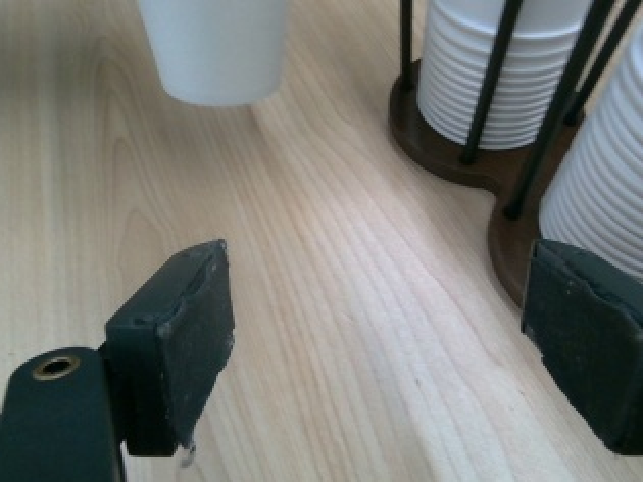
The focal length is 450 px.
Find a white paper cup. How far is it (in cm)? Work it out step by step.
Position in the image: (217, 37)
Endpoints: (154, 53), (282, 53)
Span in the image = 282 - 154 = 128 px
Physical span ~ 5.5 cm
Distance = focal length * physical span / span in the image = 450 * 5.5 / 128 = 19.3 cm
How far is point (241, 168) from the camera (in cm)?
24.7
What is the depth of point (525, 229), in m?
0.20
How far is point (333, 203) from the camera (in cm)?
23.1
